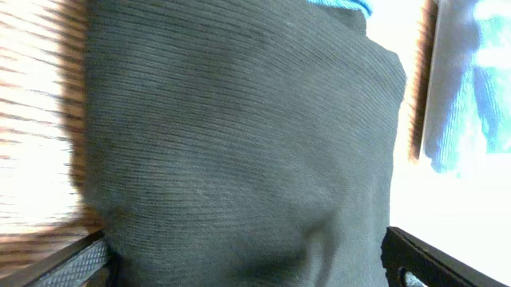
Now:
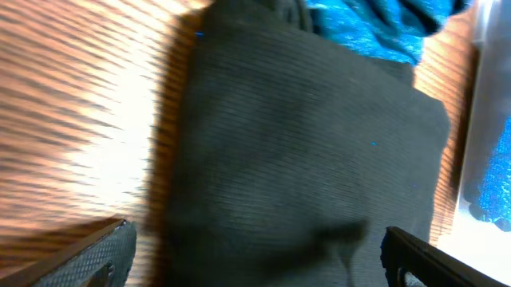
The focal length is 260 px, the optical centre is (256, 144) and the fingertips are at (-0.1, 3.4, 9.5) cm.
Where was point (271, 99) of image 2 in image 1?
[191, 50]
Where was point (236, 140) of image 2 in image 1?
[153, 103]
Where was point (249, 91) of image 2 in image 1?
[162, 42]
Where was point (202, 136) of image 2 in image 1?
[111, 102]
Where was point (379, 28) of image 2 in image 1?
out of view
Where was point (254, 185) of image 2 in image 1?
[179, 154]
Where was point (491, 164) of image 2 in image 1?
[449, 119]
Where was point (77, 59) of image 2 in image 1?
out of view
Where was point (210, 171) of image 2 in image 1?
[124, 142]
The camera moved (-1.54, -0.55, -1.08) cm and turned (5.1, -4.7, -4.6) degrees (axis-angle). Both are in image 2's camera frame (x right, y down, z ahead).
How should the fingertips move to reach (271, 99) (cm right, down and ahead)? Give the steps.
Same point in image 1: (191, 50)
Lens distortion: small
Corrected for the turn = (191, 50) rotated by (-5.1, 4.7, 4.6) degrees = (221, 73)
Disparity in x = 221 - 271 = -50 px
Pixels from centre = 221 - 256 = -35 px
Depth = (focal length × move right - pixels from centre × move ahead) / disparity = (260 × (-1.54) - (-35) × (-1.08)) / (-50) = (-400.4 - 37.8) / (-50) = -438.2 / (-50) = 8.8 cm
Right of the camera = (x - centre x) × depth / focal length = (271 - 256) × 8.8 / 260 = 0.5 cm
Down from the camera = (y - centre y) × depth / focal length = (99 - 144) × 8.8 / 260 = -1.5 cm
From the fingertips = (right, down, depth) - fingertips = (0.5, -1.5, 8.8) - (-0.1, 3.4, 9.5) = (0.6, -4.9, -0.7) cm
Would the fingertips close on that exact spot? no
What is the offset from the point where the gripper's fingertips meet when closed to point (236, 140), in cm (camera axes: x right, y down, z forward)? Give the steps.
Same point in image 1: (153, 103)
Lens distortion: small
Corrected for the turn = (153, 103) rotated by (-5.1, 4.7, 4.6) degrees = (180, 120)
Disparity in x = 180 - 236 = -56 px
Pixels from centre = 180 - 256 = -76 px
Depth = (focal length × move right - pixels from centre × move ahead) / disparity = (260 × (-1.54) - (-76) × (-1.08)) / (-56) = (-400.4 - 82.08) / (-56) = -482.48 / (-56) = 8.6 cm
Right of the camera = (x - centre x) × depth / focal length = (236 - 256) × 8.6 / 260 = -0.7 cm
Down from the camera = (y - centre y) × depth / focal length = (140 - 144) × 8.6 / 260 = -0.1 cm
From the fingertips = (right, down, depth) - fingertips = (-0.7, -0.1, 8.6) - (-0.1, 3.4, 9.5) = (-0.6, -3.5, -0.9) cm
Would the fingertips close on that exact spot? no
